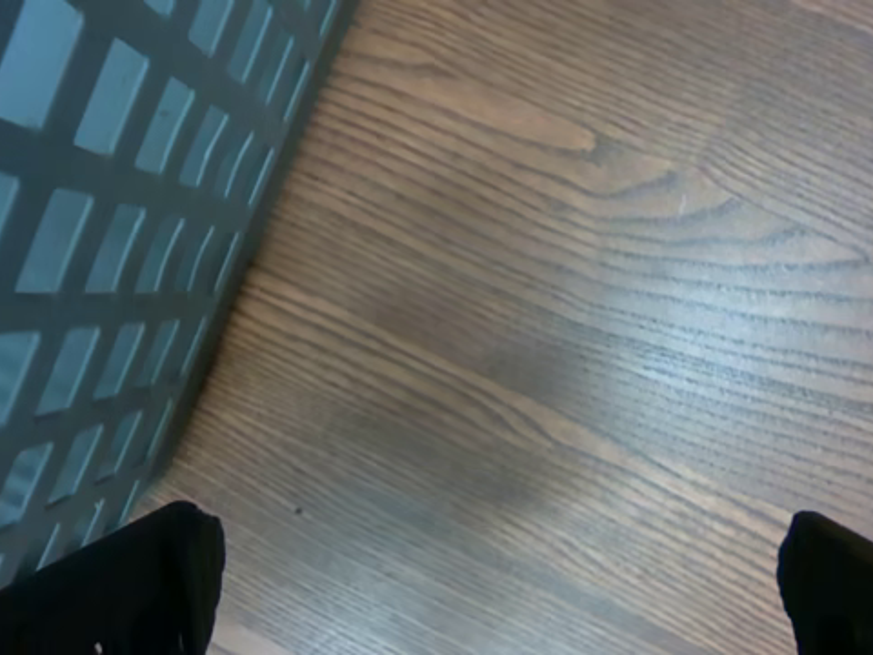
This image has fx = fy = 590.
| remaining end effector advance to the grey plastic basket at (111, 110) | 7.5 centimetres |
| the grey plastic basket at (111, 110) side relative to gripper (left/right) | left |
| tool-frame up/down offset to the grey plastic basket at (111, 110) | up: 5.8 centimetres |
